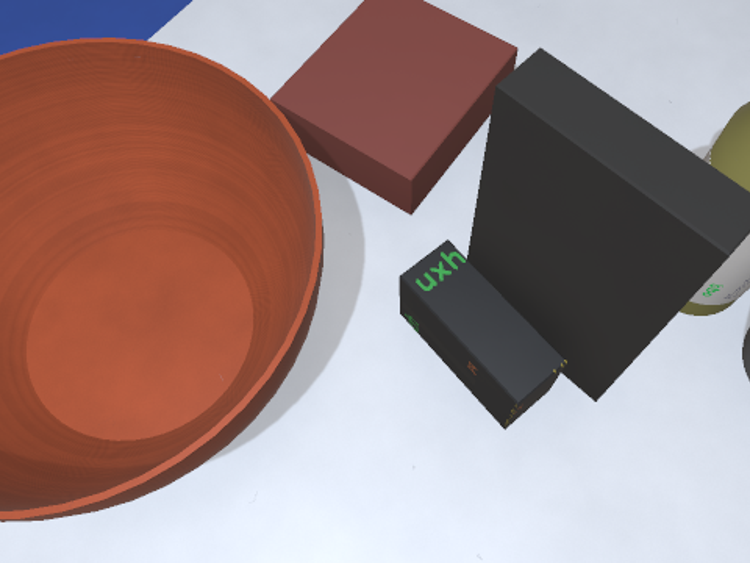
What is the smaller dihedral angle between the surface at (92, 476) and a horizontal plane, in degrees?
56
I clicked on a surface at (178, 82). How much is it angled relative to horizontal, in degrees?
80
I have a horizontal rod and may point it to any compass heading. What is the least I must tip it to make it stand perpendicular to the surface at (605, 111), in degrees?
90
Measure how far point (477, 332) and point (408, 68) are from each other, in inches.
6
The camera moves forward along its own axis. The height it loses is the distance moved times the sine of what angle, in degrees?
65
